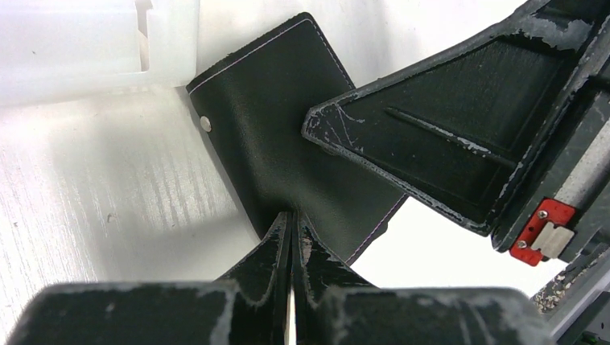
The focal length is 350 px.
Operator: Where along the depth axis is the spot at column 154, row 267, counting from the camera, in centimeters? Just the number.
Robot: 13
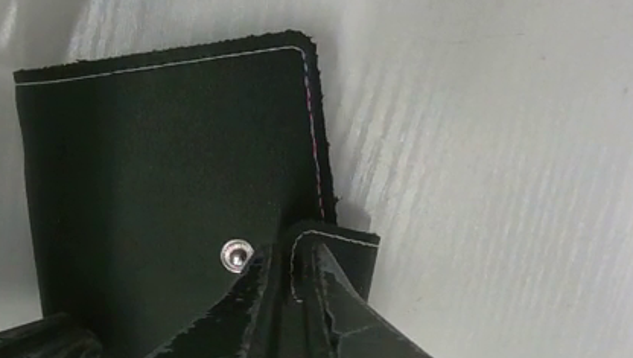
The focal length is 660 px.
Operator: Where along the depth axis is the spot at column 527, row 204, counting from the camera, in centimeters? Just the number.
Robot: 18
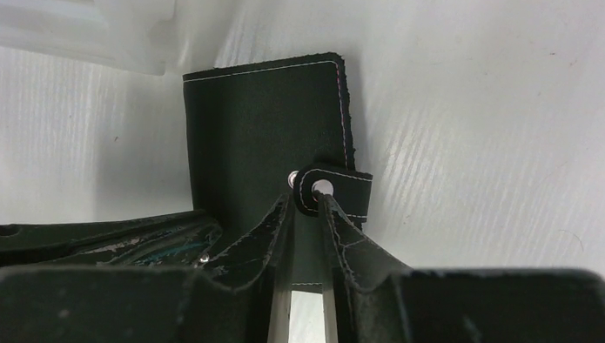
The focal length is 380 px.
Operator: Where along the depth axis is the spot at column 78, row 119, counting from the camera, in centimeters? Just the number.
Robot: 19
